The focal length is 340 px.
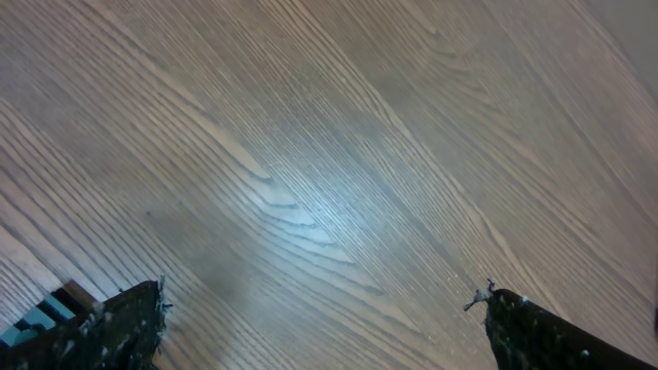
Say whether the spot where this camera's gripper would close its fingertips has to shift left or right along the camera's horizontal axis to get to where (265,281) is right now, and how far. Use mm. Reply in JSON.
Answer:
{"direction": "left", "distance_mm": 66}

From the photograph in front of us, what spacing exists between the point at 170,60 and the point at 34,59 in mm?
114

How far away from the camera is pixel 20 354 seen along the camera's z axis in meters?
0.056

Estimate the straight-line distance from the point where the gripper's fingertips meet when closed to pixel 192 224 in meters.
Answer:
0.272

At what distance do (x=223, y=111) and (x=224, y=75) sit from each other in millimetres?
39

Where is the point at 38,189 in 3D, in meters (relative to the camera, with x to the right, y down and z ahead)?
(-0.262, 0.004, 0.296)

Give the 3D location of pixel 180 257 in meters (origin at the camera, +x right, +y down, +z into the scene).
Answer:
(-0.147, 0.070, 0.325)

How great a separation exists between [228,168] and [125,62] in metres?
0.141

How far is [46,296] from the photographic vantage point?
11.46 inches

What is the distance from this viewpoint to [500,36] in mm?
455

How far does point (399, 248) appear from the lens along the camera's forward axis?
0.391 meters

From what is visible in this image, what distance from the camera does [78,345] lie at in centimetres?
6.4

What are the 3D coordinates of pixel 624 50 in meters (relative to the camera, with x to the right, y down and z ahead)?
(0.465, -0.213, 0.523)

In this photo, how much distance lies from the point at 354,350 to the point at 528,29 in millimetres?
491

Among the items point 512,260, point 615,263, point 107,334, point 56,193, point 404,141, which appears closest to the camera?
point 107,334

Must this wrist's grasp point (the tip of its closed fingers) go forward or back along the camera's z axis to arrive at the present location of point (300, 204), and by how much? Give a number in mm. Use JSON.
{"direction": "forward", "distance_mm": 267}

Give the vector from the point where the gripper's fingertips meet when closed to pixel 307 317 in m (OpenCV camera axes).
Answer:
(-0.023, 0.107, 0.262)

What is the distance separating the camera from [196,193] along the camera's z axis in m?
0.333

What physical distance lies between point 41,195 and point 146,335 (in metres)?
0.299

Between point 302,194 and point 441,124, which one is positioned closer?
point 302,194

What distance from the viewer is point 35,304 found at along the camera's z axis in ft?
0.952

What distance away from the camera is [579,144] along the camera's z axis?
483mm

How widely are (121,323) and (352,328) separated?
0.327 metres

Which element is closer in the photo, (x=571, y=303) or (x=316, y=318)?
(x=316, y=318)

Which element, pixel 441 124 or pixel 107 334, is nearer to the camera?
pixel 107 334

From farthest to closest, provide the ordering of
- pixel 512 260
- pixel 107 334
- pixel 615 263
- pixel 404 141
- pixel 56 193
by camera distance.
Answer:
pixel 615 263, pixel 512 260, pixel 404 141, pixel 56 193, pixel 107 334

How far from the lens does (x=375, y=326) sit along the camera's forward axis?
377 millimetres
